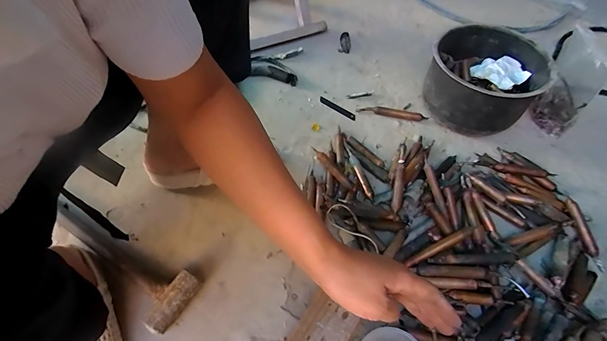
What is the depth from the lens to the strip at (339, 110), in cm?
77.3
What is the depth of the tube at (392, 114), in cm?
75.4
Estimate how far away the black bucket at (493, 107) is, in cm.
71.9
